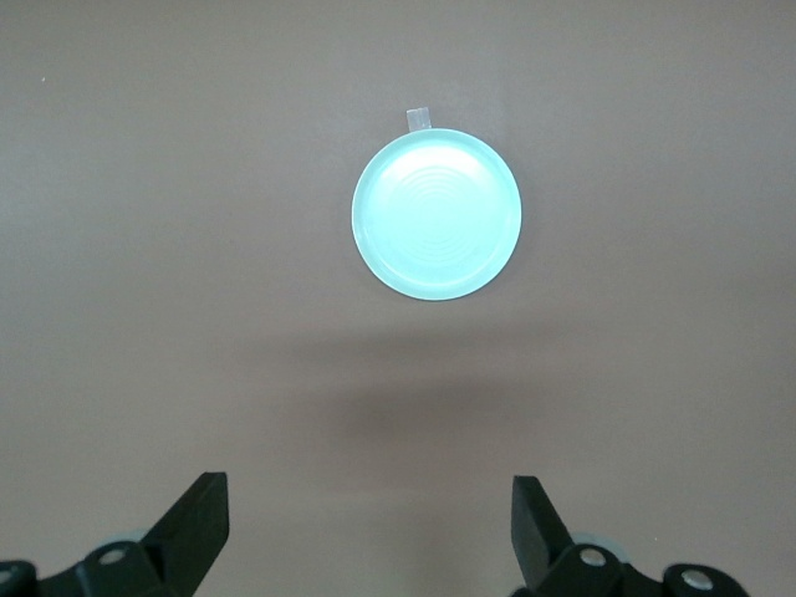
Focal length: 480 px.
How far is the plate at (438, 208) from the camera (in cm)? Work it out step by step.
Real size: about 18.6 cm
Edges: (436, 128), (436, 300)
Size in pixels = 300 - 128 = 172 px
Depth = focal length * real size / size in pixels = 480 * 18.6 / 172 = 51.9 cm
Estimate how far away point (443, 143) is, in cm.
51.6
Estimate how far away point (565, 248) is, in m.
0.535
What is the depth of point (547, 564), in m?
0.114
